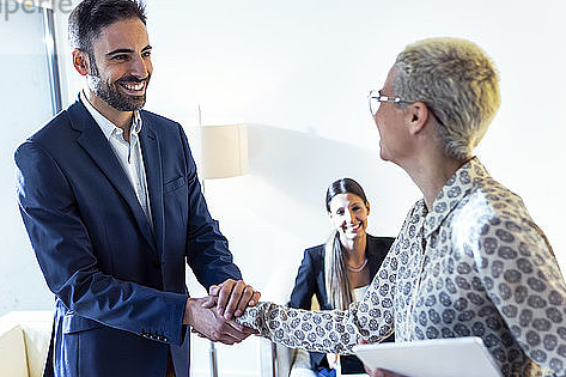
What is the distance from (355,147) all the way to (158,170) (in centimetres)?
228

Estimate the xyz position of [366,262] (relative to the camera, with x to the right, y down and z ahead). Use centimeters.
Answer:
(41, 36, 373)

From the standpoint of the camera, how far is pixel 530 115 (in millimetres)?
4040

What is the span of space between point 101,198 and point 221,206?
250 centimetres

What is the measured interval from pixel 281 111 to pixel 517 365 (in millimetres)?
3026

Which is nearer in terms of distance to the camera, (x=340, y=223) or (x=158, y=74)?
(x=340, y=223)

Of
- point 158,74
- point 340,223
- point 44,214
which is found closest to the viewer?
point 44,214

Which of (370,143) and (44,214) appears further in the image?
(370,143)

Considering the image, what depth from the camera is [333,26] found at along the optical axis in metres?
4.13

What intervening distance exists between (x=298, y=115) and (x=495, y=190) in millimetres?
2942

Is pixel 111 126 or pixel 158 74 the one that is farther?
pixel 158 74

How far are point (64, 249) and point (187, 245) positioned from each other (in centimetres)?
47

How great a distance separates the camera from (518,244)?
4.01 ft

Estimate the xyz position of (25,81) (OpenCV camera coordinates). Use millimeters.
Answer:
(-1447, -600, 4269)

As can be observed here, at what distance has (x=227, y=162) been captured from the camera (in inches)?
154

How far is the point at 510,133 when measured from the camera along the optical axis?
4.07 meters

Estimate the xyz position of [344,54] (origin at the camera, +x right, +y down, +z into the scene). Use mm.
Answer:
(328, -721, 4144)

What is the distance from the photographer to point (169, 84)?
171 inches

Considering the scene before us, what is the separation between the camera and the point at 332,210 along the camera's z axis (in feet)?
12.2

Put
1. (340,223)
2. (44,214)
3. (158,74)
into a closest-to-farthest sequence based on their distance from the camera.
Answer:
1. (44,214)
2. (340,223)
3. (158,74)

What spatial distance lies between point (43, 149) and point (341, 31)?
2563mm

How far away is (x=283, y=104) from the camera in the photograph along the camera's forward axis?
4233mm

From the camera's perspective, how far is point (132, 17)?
6.43 ft
